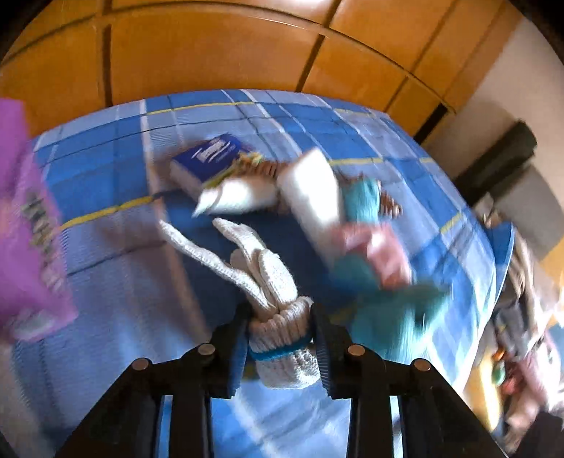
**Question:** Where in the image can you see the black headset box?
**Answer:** I don't see any black headset box in this image.

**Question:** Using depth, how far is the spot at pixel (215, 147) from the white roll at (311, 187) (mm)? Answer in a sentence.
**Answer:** The estimated distance from the white roll at (311, 187) to the spot at pixel (215, 147) is 104 millimetres.

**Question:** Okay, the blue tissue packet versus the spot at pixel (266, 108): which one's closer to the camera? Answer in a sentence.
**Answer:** The nearer to the camera, of the blue tissue packet and the spot at pixel (266, 108), is the blue tissue packet.

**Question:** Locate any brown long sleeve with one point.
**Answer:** I don't see the brown long sleeve anywhere in the frame.

